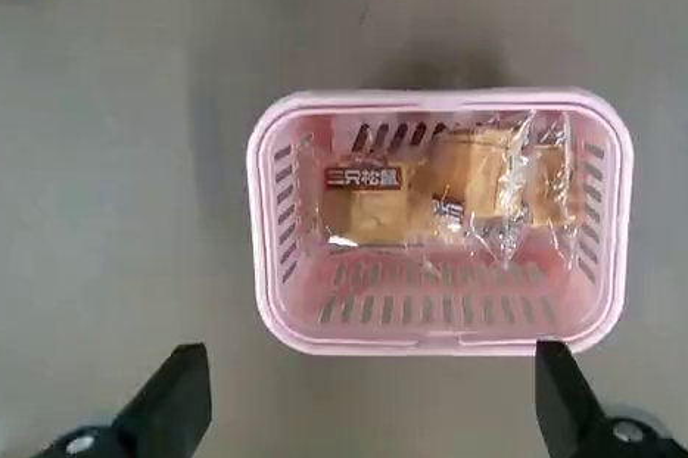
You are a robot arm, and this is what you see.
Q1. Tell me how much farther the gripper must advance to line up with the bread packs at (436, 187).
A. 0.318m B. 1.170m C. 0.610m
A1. A

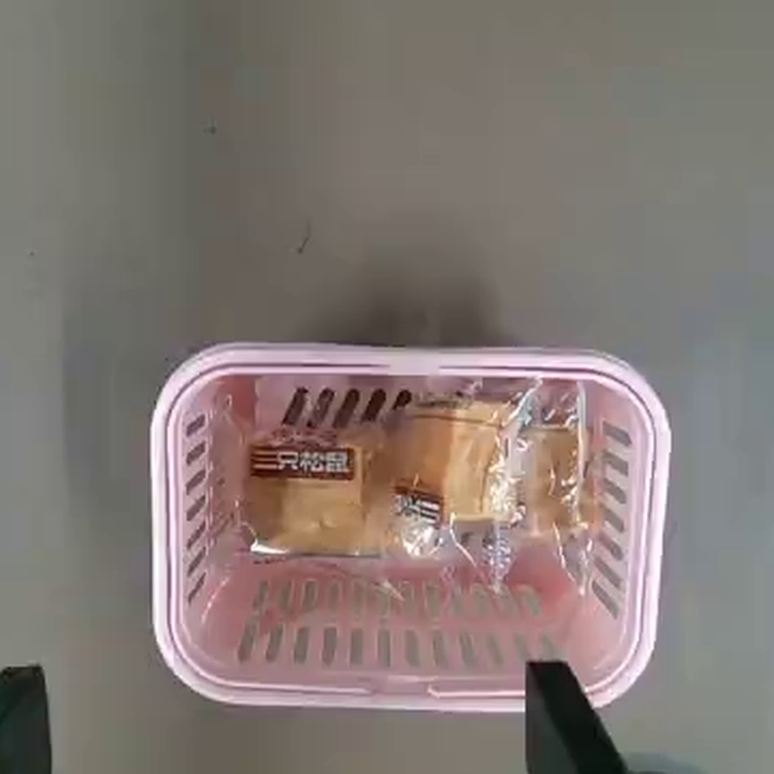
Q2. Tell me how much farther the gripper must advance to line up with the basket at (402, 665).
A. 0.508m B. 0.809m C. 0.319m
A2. C

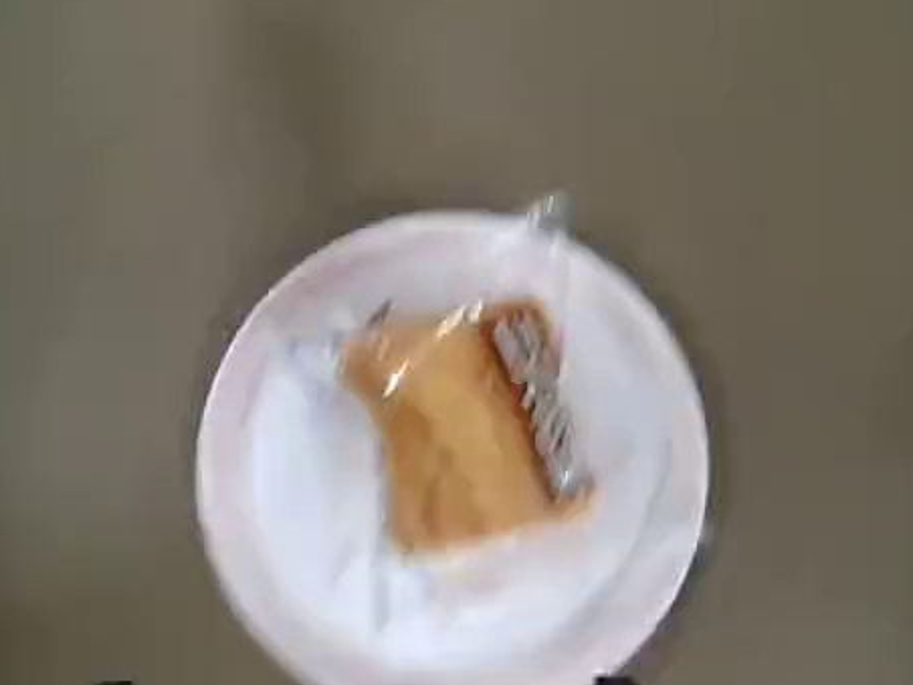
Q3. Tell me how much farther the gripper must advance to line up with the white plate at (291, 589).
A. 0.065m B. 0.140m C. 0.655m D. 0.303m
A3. B

